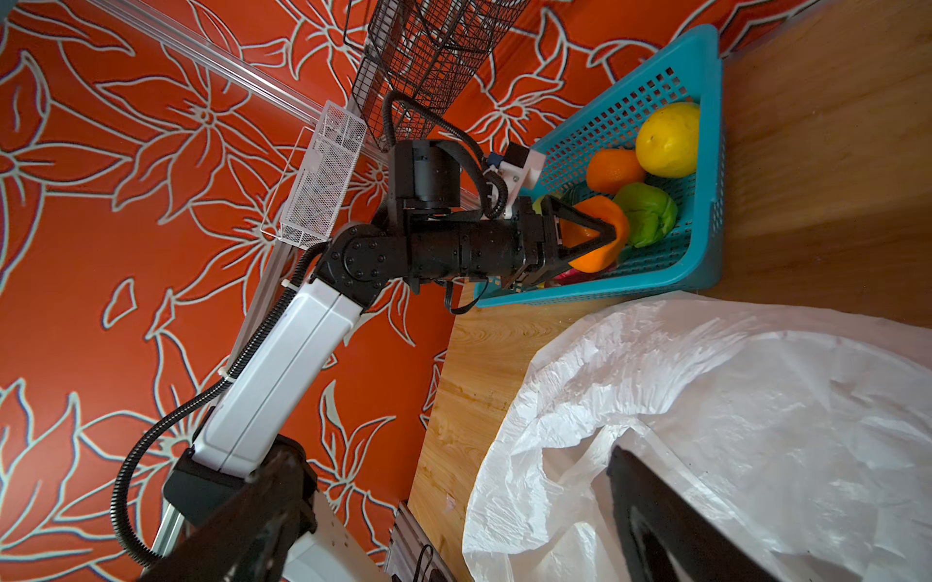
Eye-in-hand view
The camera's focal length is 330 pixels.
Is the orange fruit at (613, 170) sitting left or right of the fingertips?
Hmm, right.
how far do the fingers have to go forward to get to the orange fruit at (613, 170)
0.376 m in the pointing direction.
